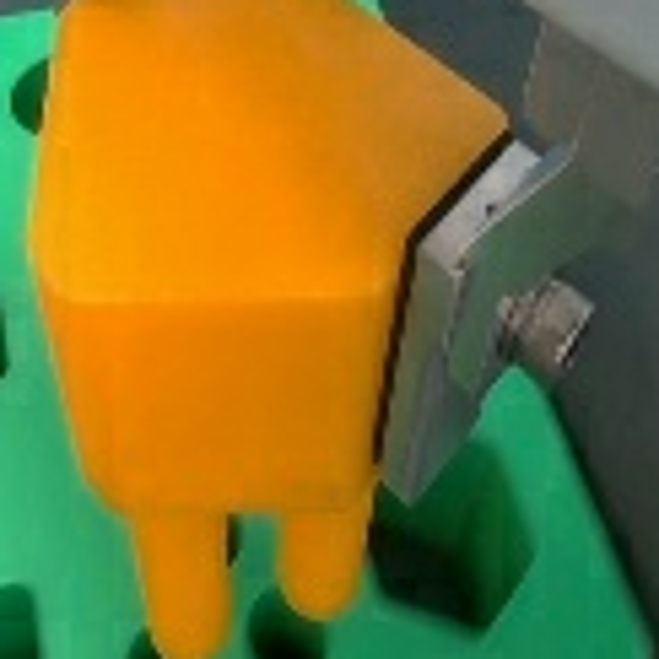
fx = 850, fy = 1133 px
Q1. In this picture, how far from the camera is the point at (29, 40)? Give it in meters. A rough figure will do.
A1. Roughly 0.31 m.

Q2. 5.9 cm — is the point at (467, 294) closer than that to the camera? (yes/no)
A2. No.

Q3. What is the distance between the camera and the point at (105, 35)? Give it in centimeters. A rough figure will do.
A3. Roughly 12 cm.

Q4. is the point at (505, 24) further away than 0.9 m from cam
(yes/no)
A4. No.

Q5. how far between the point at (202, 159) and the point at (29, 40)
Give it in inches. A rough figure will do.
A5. Approximately 9 in.

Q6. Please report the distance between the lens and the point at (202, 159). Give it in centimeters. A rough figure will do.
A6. 11 cm, roughly.

